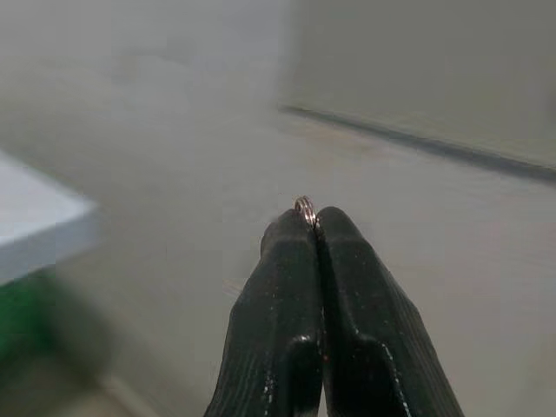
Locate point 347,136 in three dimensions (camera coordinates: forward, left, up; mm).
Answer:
(303, -60, 57)

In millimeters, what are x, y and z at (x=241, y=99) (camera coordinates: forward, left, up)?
(364, 37, 107)

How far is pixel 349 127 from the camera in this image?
299mm

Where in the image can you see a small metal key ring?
(304,207)

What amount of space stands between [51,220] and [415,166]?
0.34 meters

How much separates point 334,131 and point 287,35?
0.09 meters

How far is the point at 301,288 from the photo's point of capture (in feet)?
0.21

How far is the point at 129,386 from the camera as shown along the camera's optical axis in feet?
2.91

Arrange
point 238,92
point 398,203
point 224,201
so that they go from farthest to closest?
point 224,201
point 238,92
point 398,203

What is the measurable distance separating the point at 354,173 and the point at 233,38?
177 mm

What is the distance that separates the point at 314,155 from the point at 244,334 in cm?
28.3

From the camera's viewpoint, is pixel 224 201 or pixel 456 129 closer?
pixel 456 129

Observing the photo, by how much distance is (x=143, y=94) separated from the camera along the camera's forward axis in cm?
46.5

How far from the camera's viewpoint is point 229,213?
1.441 feet

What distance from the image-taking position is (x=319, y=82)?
0.30m

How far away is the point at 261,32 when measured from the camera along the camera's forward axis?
0.32 m

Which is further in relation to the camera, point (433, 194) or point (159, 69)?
point (159, 69)

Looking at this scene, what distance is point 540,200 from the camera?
9.23 inches
